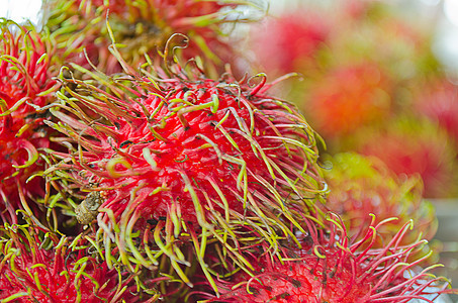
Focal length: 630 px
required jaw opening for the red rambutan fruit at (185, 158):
5 cm.
